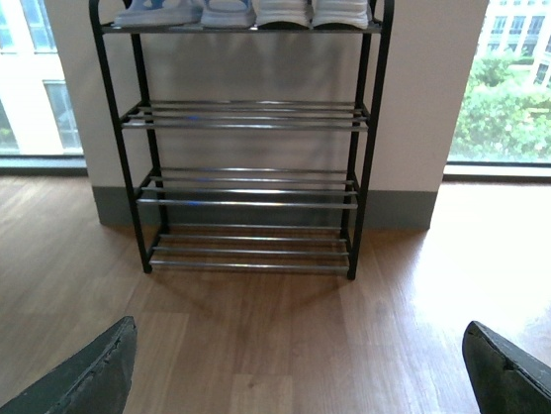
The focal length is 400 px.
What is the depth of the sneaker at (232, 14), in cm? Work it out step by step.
True size ≈ 8.9 cm
Edges: (202, 14), (254, 14)
Apparent size = 254 - 202 = 52 px
Distance from the camera = focal length × true size / apparent size = 400 × 8.9 / 52 = 68.5 cm
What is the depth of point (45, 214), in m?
1.198
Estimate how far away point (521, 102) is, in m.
1.308
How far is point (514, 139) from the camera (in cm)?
136.6
